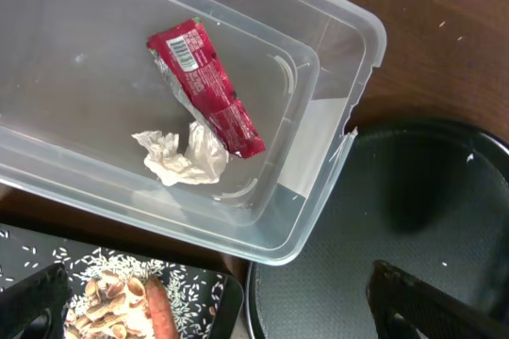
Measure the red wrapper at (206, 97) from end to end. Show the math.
Real span ≈ 12.7 cm
Edges: (171, 28), (236, 155)
Span in pixels = √((236 - 171)² + (155 - 28)²) = 143 px
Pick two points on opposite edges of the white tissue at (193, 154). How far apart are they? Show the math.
Real span ≈ 7.2 cm
Edges: (145, 164), (223, 148)
Span in pixels = √((223 - 145)² + (164 - 148)²) = 80 px
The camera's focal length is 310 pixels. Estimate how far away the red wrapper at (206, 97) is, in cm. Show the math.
Depth = focal length · real span / span in pixels = 310 · 12.7 / 143 = 27.5 cm
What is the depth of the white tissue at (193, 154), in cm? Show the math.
Depth = focal length · real span / span in pixels = 310 · 7.2 / 80 = 27.9 cm
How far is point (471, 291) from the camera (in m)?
0.367
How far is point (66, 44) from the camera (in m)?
0.275
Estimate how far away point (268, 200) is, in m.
0.308
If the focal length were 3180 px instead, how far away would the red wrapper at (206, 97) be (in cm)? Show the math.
Depth = focal length · real span / span in pixels = 3180 · 12.7 / 143 = 282.4 cm
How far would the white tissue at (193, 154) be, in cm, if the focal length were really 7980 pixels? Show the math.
Depth = focal length · real span / span in pixels = 7980 · 7.2 / 80 = 718.2 cm
